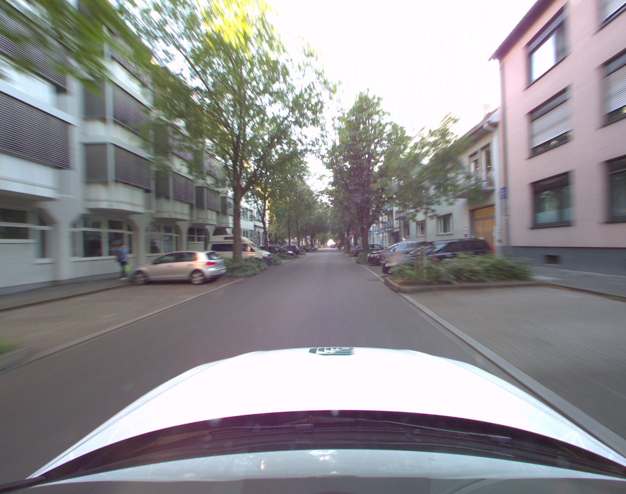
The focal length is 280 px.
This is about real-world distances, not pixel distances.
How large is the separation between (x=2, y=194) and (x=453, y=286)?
14.7 meters

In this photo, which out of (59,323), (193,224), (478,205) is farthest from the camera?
(193,224)

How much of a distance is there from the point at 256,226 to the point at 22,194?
1248 inches

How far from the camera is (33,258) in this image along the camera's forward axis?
1115 cm

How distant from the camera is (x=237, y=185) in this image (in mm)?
16100

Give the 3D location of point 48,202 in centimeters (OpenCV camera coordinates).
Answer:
(-1040, -175, 1149)

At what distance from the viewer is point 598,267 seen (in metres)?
8.53

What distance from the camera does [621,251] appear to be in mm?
7748

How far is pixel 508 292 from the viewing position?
23.7 ft

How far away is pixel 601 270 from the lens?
8.40m

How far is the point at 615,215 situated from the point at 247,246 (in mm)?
20399

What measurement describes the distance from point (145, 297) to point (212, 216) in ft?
49.7

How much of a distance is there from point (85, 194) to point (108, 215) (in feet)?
4.99

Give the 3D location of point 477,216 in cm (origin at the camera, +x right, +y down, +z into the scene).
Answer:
(1048, -190, 1689)

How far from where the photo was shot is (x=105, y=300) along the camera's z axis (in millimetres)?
9034

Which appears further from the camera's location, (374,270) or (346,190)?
(346,190)

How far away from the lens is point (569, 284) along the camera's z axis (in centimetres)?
725

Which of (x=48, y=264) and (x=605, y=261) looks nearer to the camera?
(x=605, y=261)

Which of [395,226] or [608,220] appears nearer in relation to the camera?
[608,220]

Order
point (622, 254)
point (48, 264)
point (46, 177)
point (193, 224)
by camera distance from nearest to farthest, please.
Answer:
point (622, 254), point (46, 177), point (48, 264), point (193, 224)

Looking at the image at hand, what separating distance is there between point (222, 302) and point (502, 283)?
827 centimetres

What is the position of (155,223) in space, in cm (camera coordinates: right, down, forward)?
(-1017, -153, 1853)

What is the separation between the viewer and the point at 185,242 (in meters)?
21.7
